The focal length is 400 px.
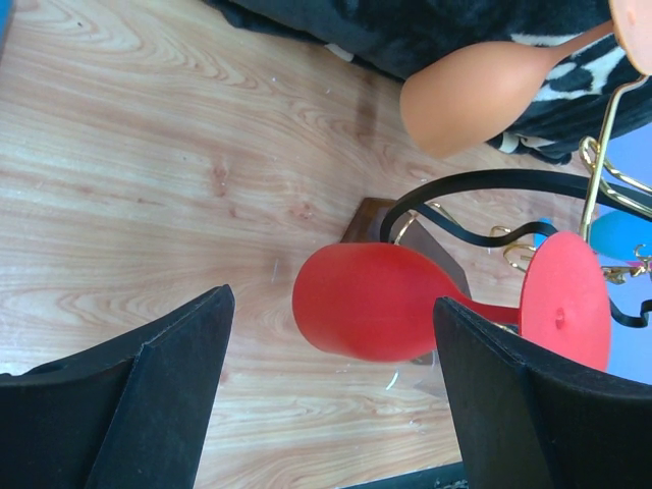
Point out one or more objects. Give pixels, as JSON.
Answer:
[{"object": "red glass", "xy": [377, 301]}]

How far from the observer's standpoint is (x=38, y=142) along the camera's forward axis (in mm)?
274

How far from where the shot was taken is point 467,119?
313 mm

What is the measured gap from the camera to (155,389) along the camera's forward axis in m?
0.087

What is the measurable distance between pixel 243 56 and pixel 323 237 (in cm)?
18.8

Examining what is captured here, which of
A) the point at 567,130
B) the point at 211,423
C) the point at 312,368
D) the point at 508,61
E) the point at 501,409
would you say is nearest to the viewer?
the point at 501,409

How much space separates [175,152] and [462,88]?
0.768ft

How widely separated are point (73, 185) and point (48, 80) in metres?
0.075

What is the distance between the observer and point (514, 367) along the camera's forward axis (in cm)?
8.1

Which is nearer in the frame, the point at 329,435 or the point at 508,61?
the point at 508,61

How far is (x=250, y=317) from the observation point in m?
0.360

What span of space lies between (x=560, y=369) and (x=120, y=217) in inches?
12.14

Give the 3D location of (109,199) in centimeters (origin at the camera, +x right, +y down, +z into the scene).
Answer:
(-16.8, -3.7, 29.8)

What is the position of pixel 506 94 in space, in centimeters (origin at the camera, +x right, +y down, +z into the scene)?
(13.0, -11.5, 29.4)

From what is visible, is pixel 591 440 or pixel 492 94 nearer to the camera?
pixel 591 440

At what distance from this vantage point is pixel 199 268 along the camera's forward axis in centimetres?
33.5

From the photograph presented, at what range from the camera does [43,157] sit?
275 millimetres

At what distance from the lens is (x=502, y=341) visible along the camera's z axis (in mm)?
95
